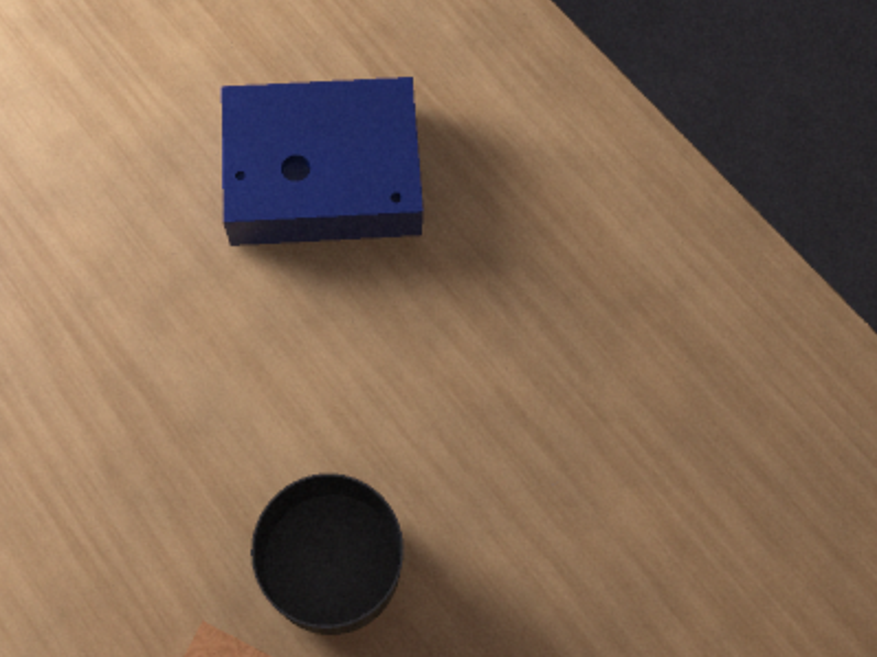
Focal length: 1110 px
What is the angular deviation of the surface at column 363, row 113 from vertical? 90°
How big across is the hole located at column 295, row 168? 0.8 inches
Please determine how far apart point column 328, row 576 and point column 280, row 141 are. 11.0 inches
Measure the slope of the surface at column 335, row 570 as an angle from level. 0°
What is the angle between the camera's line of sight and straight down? 19°
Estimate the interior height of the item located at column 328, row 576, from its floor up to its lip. 2.3 inches
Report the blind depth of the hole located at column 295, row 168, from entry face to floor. 0.4 inches
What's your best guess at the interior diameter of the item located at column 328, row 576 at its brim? 3.2 inches
